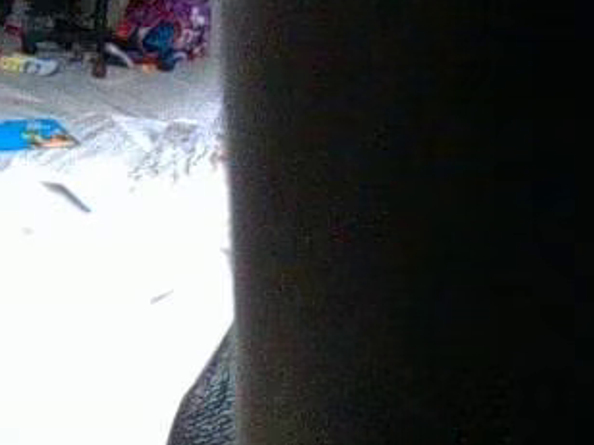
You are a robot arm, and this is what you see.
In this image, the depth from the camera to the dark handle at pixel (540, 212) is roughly 6.9 cm.
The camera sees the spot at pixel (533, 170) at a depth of 6.8 cm.
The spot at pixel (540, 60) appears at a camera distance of 6.6 cm.
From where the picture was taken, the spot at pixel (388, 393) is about 7.5 cm away.
